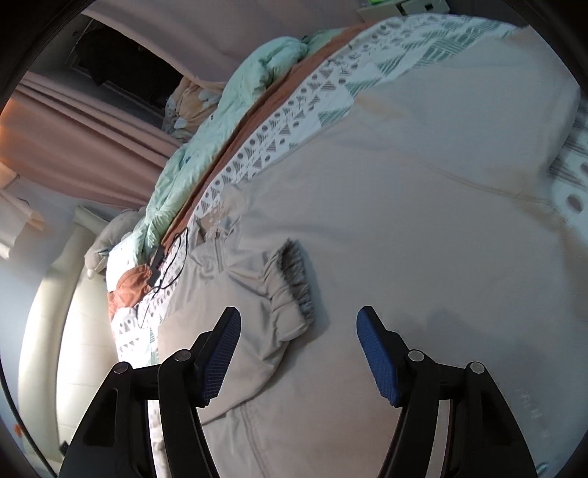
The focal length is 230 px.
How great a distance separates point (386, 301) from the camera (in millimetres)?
163

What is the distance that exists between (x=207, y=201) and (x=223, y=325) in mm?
501

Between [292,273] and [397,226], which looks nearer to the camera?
[397,226]

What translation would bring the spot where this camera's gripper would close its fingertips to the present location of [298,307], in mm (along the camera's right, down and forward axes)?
(0, 11, 68)

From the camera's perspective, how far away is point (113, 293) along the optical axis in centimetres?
82.1

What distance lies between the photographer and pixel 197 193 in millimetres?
710

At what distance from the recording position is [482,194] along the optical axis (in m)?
0.132

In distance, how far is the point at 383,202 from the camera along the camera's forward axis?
20.2cm

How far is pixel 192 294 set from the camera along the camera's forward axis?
15.98 inches

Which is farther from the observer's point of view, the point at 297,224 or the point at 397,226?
the point at 297,224

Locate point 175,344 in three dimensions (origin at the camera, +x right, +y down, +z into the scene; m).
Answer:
(-0.254, 0.189, 0.398)

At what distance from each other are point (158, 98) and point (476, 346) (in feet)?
6.223

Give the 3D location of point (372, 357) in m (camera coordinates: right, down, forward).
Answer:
(0.034, 0.047, 0.091)

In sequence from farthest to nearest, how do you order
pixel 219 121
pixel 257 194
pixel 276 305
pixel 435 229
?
pixel 219 121 → pixel 257 194 → pixel 276 305 → pixel 435 229

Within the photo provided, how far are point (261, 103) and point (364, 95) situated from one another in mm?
470

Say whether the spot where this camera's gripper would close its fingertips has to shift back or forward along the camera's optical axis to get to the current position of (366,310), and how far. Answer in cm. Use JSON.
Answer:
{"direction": "back", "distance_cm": 2.1}

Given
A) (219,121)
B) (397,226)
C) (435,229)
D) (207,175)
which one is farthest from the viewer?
(219,121)

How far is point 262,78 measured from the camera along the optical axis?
0.608 m

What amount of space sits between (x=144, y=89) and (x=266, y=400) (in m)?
1.876

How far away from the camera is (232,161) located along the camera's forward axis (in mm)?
518

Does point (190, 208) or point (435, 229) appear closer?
point (435, 229)

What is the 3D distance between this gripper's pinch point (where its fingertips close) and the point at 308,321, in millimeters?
66

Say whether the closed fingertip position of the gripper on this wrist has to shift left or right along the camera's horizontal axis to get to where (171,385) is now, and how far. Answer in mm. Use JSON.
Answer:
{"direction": "left", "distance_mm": 42}

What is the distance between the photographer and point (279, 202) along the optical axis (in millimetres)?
325

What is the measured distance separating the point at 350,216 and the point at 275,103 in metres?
0.514

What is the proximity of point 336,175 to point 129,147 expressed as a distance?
4.567ft

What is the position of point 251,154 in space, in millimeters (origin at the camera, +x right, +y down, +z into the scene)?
(-102, -224, 476)
